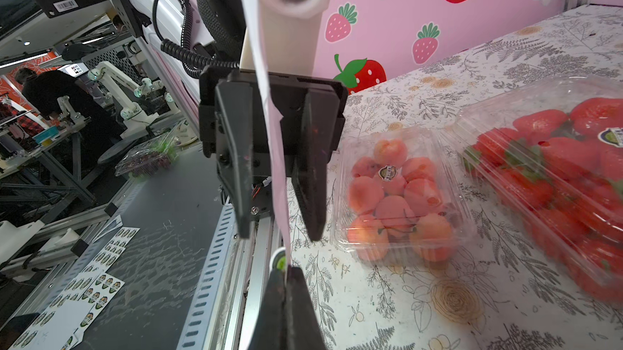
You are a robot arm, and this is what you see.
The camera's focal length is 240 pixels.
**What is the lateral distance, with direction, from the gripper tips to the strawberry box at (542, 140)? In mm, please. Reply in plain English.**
Seen from the wrist camera, the strawberry box at (542, 140) is offset from the fingertips by 259 millimetres right.

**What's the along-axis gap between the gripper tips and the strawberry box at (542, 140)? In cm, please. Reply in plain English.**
The fingertips would draw even with the strawberry box at (542, 140) after a forward move of 15.9 centimetres.

